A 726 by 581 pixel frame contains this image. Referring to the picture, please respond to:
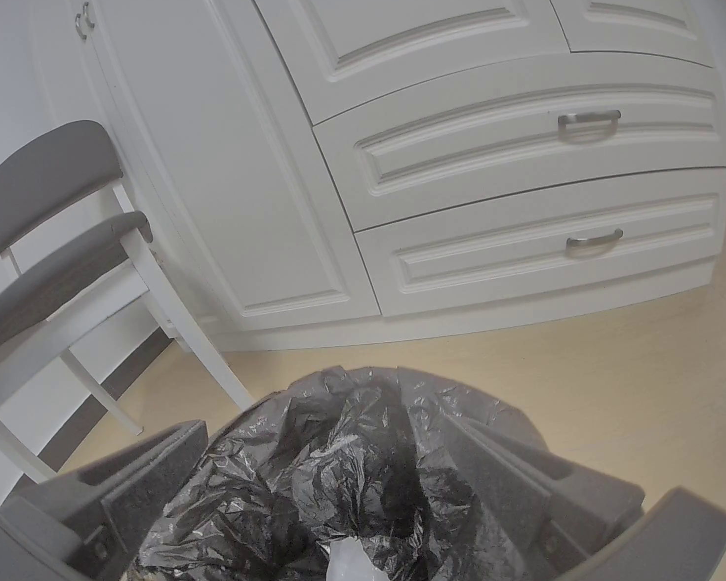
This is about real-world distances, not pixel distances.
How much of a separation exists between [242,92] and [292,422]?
18.54 inches

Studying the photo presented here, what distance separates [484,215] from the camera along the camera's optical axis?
14.81 inches

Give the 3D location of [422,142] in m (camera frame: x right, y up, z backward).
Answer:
(0.089, 0.209, -0.336)

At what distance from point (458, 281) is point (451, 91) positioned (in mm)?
297

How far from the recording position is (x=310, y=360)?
59.1cm

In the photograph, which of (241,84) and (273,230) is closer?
(241,84)

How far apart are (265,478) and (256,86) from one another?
503mm

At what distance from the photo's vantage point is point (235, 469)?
0.143 metres

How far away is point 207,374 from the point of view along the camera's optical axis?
0.658m

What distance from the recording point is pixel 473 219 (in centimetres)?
38.3

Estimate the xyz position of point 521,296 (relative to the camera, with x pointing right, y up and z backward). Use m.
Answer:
(0.291, -0.009, -0.440)

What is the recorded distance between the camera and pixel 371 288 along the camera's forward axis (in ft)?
1.603

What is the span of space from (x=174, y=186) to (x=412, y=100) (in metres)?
0.493

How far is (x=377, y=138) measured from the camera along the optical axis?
13.53 inches

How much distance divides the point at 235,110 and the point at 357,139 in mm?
218

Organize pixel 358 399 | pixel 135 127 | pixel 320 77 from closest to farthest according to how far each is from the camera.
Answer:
pixel 358 399, pixel 320 77, pixel 135 127

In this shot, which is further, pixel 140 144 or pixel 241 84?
pixel 140 144

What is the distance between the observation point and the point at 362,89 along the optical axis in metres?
0.308

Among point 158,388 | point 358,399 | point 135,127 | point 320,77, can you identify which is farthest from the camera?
point 158,388

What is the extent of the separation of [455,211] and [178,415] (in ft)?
2.610

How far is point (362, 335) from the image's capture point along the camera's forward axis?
0.568 meters

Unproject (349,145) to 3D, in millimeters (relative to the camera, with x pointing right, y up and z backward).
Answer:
(-14, 216, -355)

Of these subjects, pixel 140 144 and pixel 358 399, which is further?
pixel 140 144
